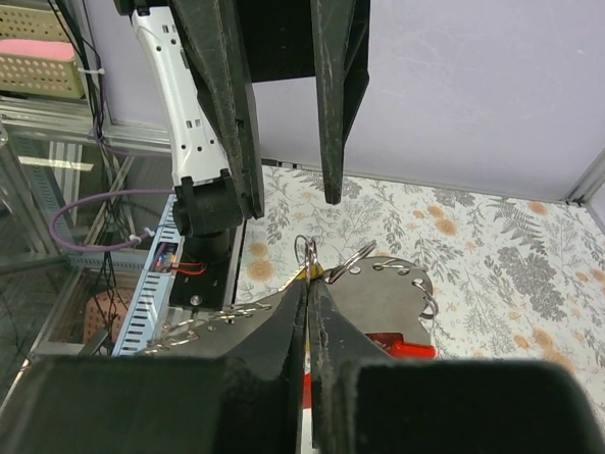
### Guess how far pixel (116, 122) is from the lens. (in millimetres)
Approximately 789 millimetres.

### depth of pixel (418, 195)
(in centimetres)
77.6 centimetres from the camera.

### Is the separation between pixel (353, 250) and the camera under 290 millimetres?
nope

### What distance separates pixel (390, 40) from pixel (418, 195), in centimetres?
Just about 28.4 centimetres.

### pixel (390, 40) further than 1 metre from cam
nope

